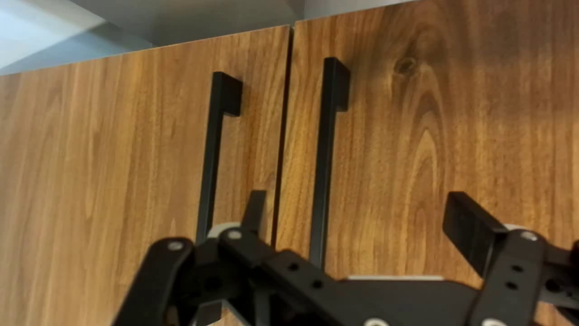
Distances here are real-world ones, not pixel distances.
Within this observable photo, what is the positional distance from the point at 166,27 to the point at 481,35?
1.934ft

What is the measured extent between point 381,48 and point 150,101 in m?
0.25

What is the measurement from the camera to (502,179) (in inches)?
8.37

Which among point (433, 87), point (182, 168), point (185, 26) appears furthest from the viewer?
point (185, 26)

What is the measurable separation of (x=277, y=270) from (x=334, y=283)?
0.02 meters

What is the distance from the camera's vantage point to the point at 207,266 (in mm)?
111

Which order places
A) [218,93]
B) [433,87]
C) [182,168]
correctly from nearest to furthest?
[433,87] < [218,93] < [182,168]

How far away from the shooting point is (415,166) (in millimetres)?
237

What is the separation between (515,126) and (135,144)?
35.5 centimetres

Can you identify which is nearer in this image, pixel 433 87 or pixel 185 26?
pixel 433 87

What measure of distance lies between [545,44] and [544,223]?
0.11m

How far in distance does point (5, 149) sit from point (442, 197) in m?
0.60

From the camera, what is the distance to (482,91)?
0.22 meters

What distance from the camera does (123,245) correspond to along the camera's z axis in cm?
36.3

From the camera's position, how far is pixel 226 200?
30.4cm

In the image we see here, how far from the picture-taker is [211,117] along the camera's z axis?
28.1 cm

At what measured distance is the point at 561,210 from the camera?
19.8 centimetres

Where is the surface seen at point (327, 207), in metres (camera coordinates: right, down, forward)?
(0.026, 0.032, 0.248)

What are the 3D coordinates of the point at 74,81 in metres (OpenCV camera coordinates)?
(-0.287, -0.110, 0.438)

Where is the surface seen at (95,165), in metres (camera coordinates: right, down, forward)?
(-0.237, 0.001, 0.400)

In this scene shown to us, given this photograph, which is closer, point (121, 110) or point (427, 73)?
point (427, 73)

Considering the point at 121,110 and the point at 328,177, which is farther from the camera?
the point at 121,110

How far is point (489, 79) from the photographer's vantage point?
22.3 centimetres
